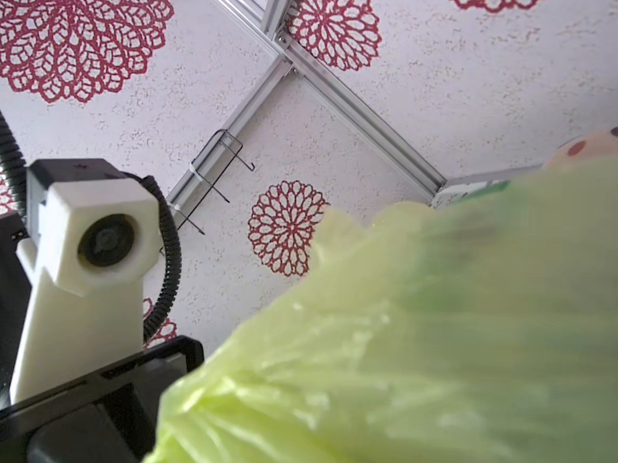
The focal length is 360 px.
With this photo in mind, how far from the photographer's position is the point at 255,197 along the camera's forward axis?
2.174ft

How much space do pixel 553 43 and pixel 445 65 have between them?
12.7 cm

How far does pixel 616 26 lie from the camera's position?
1.148 ft

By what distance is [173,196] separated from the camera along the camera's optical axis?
59.4 cm

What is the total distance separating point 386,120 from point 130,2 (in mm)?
519

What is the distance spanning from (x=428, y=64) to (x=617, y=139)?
0.27 meters

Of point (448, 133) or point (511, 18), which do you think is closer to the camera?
point (511, 18)

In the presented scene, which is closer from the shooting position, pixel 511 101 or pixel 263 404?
pixel 263 404

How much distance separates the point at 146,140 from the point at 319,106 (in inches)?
13.22

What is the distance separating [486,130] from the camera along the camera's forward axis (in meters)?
0.55

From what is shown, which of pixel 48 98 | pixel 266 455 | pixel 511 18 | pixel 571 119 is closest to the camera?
pixel 266 455

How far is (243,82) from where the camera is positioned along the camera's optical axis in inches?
25.40

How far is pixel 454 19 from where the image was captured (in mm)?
429

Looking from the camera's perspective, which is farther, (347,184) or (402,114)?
(347,184)

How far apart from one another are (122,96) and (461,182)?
623 mm

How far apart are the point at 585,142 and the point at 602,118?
157 millimetres

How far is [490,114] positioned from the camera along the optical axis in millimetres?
522

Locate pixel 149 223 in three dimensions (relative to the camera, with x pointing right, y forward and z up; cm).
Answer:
(-4.6, 9.7, 0.2)

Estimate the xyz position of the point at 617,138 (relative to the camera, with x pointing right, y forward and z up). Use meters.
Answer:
(0.229, 0.306, 0.068)

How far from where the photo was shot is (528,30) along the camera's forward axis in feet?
1.30

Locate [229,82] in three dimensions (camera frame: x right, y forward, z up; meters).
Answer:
(-0.152, 0.638, 0.265)

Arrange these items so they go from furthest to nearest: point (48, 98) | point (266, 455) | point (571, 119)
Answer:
point (48, 98) → point (571, 119) → point (266, 455)

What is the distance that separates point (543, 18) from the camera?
1.233 feet
